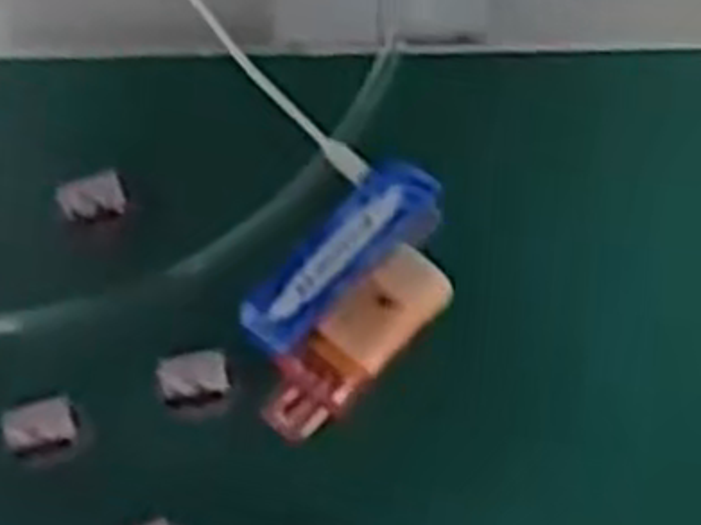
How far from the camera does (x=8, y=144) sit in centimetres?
49.6

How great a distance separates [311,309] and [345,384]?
1.07 inches

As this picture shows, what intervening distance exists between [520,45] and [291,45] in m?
0.089

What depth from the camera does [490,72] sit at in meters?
0.499

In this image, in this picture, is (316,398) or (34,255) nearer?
(316,398)

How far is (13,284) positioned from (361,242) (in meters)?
0.140

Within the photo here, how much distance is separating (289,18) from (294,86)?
0.046m

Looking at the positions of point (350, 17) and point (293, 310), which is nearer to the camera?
point (293, 310)

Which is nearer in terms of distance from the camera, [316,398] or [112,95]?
[316,398]

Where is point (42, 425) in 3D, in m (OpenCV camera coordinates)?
(-0.095, 0.050, 0.409)

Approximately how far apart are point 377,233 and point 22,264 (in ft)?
0.478

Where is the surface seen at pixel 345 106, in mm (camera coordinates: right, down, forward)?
(-2, -55, 465)

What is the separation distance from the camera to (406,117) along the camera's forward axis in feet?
1.586

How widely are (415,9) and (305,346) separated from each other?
0.143m

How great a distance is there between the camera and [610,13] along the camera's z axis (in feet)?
1.686

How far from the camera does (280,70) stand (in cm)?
45.7

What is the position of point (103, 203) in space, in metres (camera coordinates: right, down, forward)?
(-0.083, -0.020, 0.443)

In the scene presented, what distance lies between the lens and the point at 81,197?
0.442 meters

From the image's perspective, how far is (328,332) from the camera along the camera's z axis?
421 mm

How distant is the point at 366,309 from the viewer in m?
0.423

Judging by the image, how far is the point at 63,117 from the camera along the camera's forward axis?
1.653 ft
